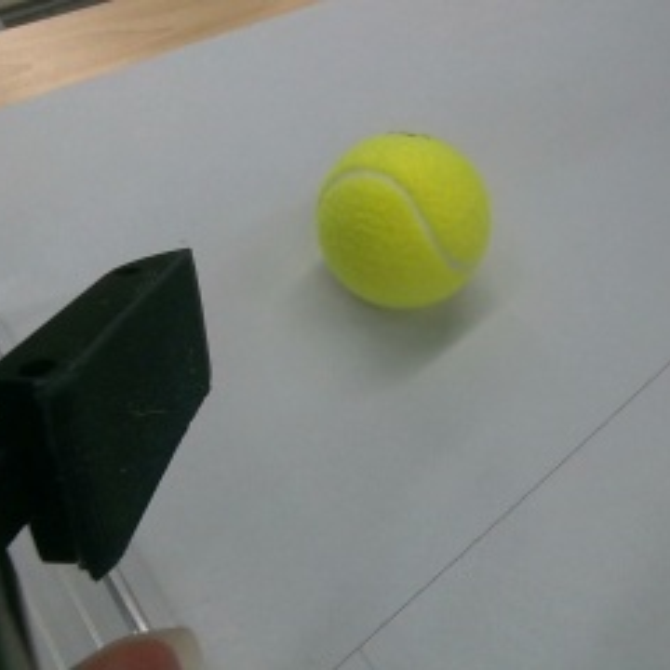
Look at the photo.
Can you tell how far the tennis ball at pixel x=403, y=199 is from the camera (centimetres)?
=> 20.5
Width across the tennis ball at pixel x=403, y=199, please. (in centimetres)
=> 6.2
